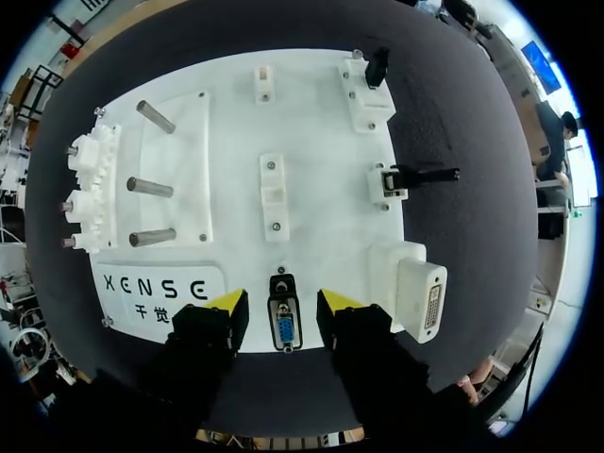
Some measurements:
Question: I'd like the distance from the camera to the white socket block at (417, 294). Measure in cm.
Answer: Looks like 8.5 cm.

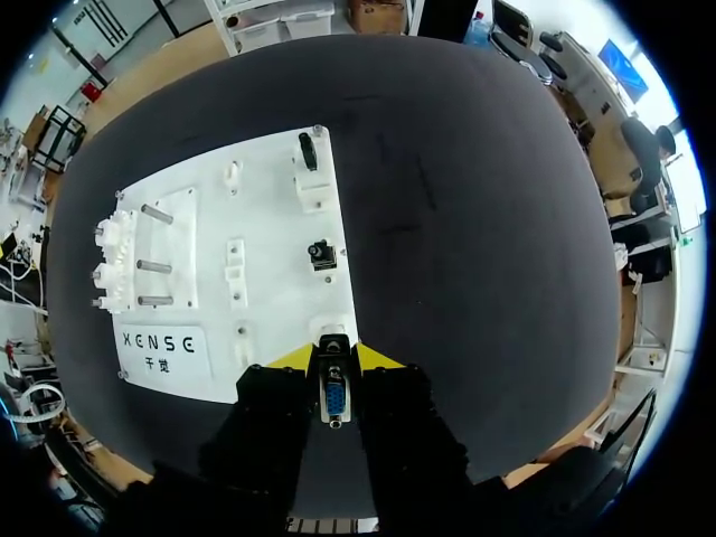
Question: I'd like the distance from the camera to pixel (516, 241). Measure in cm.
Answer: Looks like 19.7 cm.

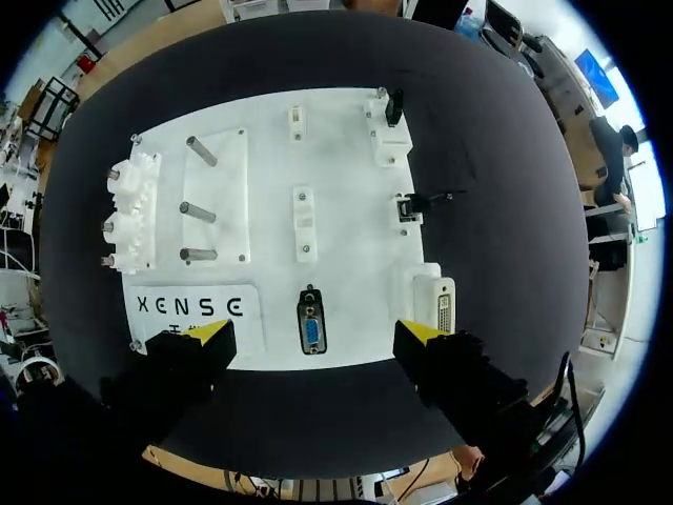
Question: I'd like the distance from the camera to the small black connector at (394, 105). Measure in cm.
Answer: Looks like 13.3 cm.

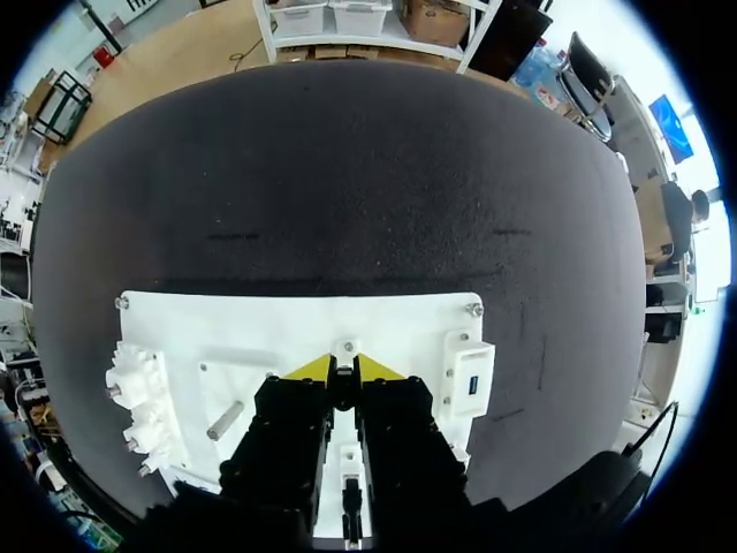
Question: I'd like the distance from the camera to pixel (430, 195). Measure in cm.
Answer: Looks like 16.4 cm.

